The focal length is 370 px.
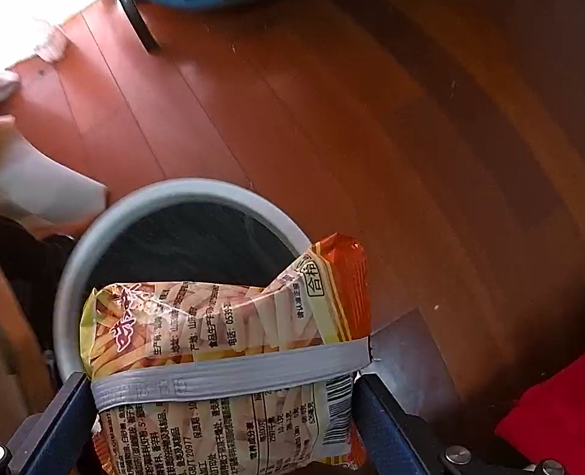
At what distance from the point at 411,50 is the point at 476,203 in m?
0.324

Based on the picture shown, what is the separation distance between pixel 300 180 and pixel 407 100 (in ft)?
0.831

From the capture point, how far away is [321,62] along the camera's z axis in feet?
2.129

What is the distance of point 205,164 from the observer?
2.014 ft

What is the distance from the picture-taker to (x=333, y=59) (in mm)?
649

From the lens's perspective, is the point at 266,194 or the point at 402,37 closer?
the point at 266,194

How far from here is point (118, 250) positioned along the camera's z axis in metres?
0.327

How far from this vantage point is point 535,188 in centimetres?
55.9

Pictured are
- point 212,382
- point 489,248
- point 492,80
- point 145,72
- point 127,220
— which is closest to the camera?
point 212,382

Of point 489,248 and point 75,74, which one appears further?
point 75,74

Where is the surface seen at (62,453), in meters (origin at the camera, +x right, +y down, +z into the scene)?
(-0.055, 0.053, 0.067)

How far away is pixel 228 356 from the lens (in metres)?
0.088

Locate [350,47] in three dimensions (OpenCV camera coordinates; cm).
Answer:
(12.6, -37.0, 65.4)

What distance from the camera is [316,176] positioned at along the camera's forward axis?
59.1 centimetres

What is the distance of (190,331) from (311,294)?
0.121ft

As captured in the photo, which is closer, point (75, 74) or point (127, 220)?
point (127, 220)

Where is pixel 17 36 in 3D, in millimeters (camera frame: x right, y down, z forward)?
(-651, -545, 645)

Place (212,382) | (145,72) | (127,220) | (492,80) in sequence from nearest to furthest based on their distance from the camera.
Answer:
1. (212,382)
2. (127,220)
3. (492,80)
4. (145,72)

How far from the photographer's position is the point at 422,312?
20.74 inches

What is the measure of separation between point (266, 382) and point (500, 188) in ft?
2.014

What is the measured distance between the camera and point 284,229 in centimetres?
28.7

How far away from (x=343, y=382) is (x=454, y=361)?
0.486 meters

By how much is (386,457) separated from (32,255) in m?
0.604
